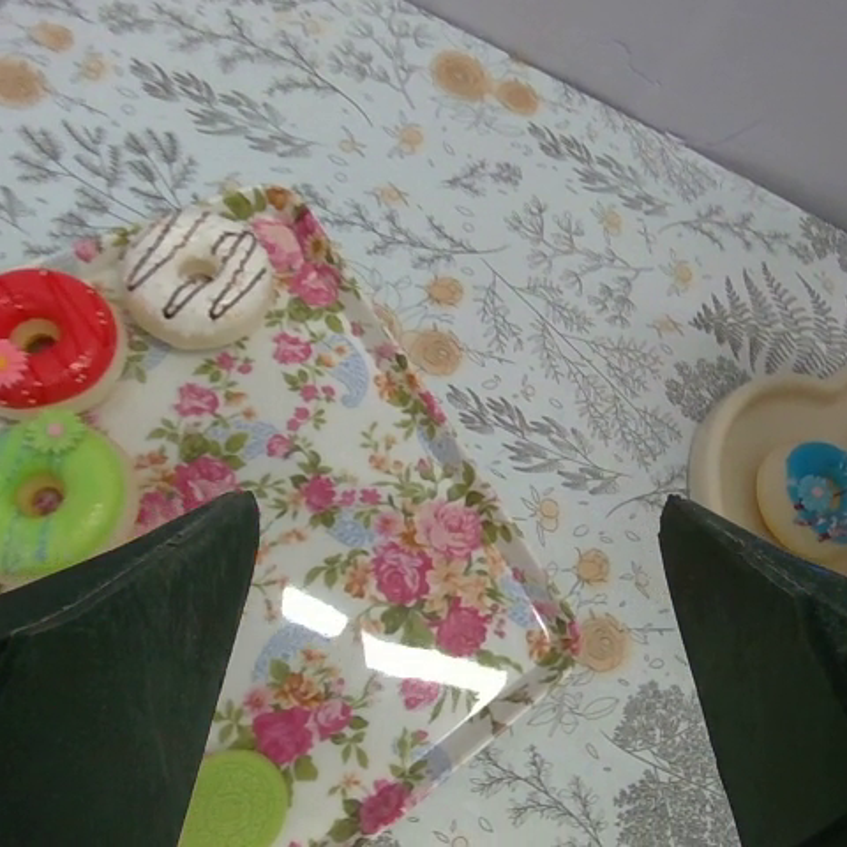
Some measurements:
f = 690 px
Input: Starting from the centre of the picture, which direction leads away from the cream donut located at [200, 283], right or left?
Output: right
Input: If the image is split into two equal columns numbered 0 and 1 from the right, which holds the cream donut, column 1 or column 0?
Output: column 1
